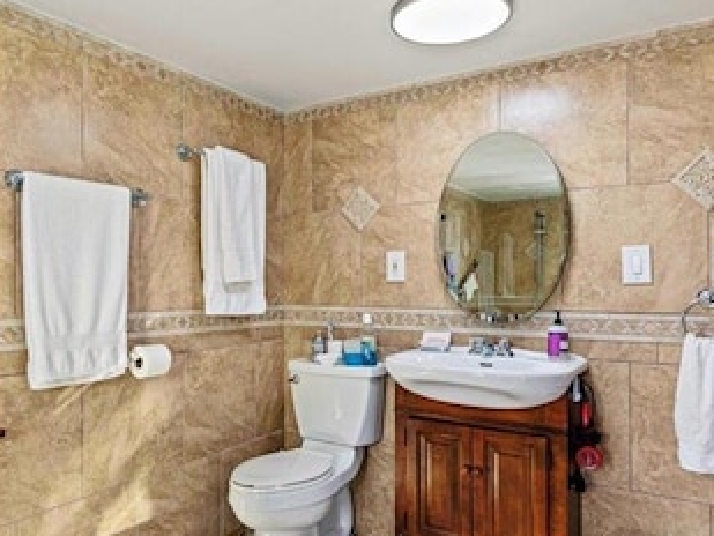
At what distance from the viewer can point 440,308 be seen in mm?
2582

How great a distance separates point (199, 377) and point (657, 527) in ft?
6.08

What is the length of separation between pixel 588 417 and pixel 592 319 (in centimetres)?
36

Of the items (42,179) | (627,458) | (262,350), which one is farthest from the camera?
(262,350)

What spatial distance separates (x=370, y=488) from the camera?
2686mm

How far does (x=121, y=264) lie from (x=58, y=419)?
1.93 ft

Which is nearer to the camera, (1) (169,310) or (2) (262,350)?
(1) (169,310)

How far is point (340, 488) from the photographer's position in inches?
96.0

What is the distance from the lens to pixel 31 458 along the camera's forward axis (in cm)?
183

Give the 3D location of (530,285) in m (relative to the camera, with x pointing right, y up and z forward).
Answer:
(0.68, -0.08, 2.37)

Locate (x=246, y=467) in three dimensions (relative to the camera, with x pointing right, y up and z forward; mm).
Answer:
(-466, -826, 2316)

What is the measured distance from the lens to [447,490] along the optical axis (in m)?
2.21

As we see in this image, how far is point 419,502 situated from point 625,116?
165cm

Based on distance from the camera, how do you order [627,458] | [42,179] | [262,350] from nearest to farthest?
[42,179] < [627,458] < [262,350]

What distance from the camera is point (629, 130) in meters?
2.23

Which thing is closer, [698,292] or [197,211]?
[698,292]

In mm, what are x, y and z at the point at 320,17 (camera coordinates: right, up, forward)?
(-139, 858, 2022)

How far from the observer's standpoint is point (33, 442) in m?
1.84

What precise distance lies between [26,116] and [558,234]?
1977mm

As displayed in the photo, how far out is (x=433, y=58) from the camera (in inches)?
94.6

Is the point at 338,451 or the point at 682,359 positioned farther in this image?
the point at 338,451

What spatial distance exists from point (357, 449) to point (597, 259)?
1259 millimetres

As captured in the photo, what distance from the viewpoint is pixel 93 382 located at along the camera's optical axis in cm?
202
